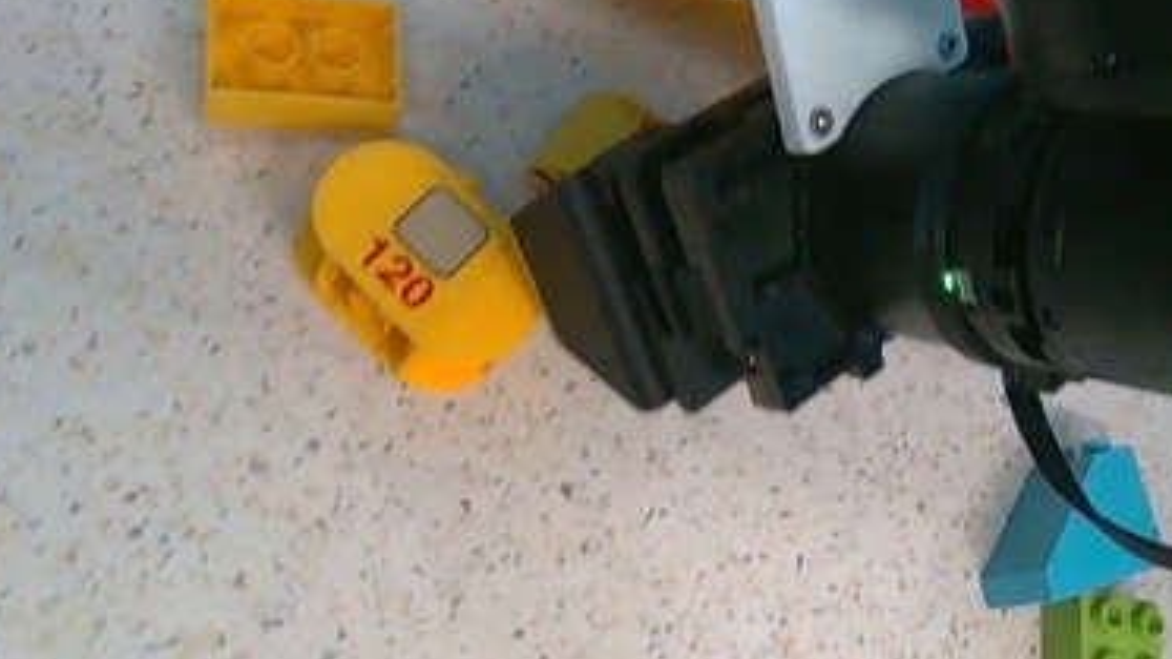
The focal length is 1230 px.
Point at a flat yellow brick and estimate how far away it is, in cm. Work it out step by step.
Position in the image: (300, 55)
Edge pixels: (203, 52), (401, 63)
Size in pixels = √((401 − 203)² + (63 − 52)²) = 198 px
Actual size ≈ 4.8 cm
Distance = focal length × actual size / size in pixels = 1230 × 4.8 / 198 = 29.8 cm
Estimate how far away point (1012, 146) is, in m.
0.216
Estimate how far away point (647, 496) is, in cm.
34.1
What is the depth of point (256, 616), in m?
0.289
